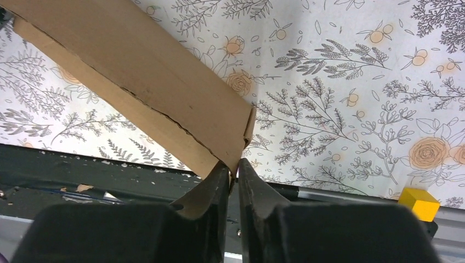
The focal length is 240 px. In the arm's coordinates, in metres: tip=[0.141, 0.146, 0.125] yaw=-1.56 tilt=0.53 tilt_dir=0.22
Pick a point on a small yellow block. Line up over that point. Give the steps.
Small yellow block: at (415, 198)
Spot straight below the gripper: (248, 112)
Offset right in the picture ≈ 0.185 m
Offset up in the picture ≈ -0.089 m
Picture right, in the arm's axes = (cos(yaw), sin(yaw)) = (cos(-1.56), sin(-1.56)) = (0.011, -1.000)
Picture up, in the arm's axes = (-sin(yaw), cos(yaw)) = (1.000, 0.011)
Move = offset right · picture right + offset up · picture up = 0.185 · (0.011, -1.000) + (-0.089) · (1.000, 0.011) = (-0.087, -0.186) m
Target = tip + move = (0.141, 0.146) + (-0.087, -0.186) = (0.054, -0.040) m
Length of the move = √((-0.087)² + (-0.186)²) = 0.205 m
Lined up already (within 0.02 m)? 0.205 ≥ 0.02, so no
